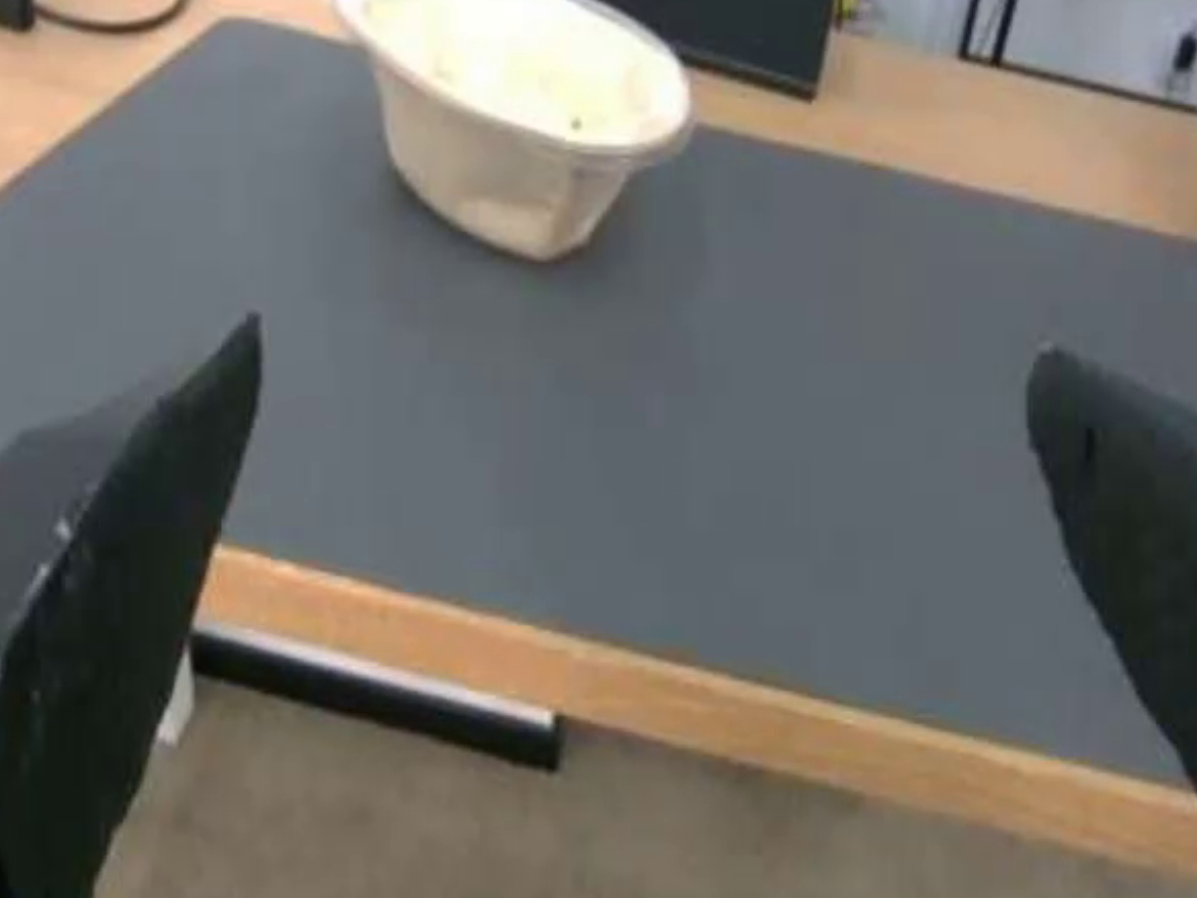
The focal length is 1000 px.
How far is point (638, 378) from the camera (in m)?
0.429
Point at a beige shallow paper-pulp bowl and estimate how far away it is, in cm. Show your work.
Position in the image: (507, 160)
Edges: (347, 25), (635, 169)
Apparent span = √((635 − 347)² + (169 − 25)²) = 322 px
Physical span ≈ 14.5 cm
Distance = focal length × physical span ÷ apparent span = 1000 × 14.5 ÷ 322 = 45.0 cm
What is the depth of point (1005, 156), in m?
0.690
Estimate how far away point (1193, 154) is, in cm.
76.0
